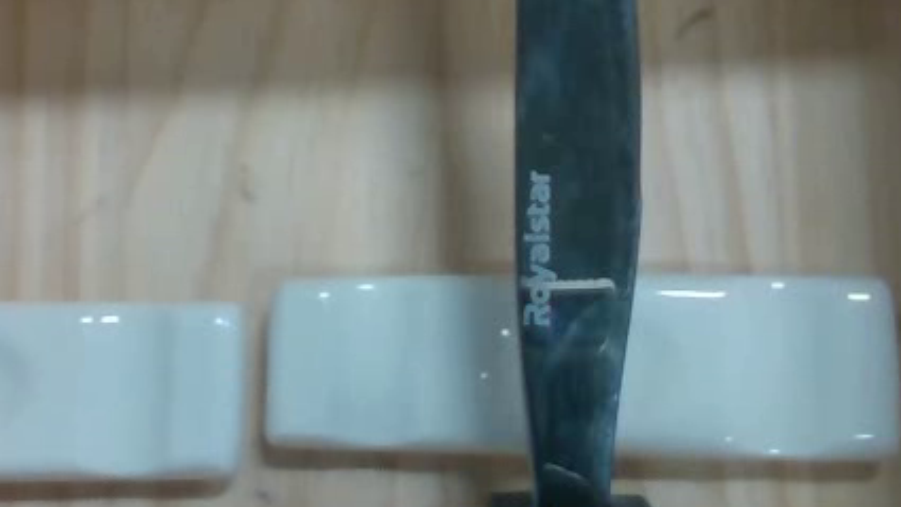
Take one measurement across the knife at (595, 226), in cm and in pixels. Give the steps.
Real size ≈ 1.7 cm
Opposite edges: (516, 226), (639, 226)
Size in the image = 639 - 516 = 123 px
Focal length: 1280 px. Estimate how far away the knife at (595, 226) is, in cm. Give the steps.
Distance from the camera = focal length * real size / size in the image = 1280 * 1.7 / 123 = 17.7 cm
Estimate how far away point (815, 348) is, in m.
0.232
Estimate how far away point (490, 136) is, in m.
0.255
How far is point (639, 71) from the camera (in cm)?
17.9
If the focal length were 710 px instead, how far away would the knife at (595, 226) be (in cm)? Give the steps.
Distance from the camera = focal length * real size / size in the image = 710 * 1.7 / 123 = 9.8 cm
